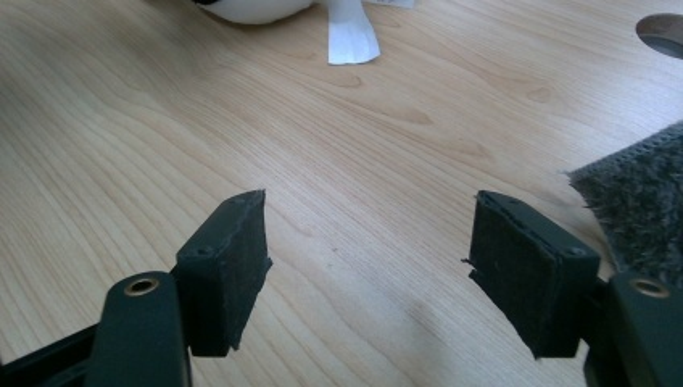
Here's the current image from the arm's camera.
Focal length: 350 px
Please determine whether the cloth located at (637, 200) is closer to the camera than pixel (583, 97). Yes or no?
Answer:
yes
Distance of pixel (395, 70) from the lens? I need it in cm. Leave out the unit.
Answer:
22.2
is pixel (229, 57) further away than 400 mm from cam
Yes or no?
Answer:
no
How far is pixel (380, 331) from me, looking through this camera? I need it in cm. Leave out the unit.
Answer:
14.1
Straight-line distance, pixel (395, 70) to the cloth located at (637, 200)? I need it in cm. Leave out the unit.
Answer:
14.5
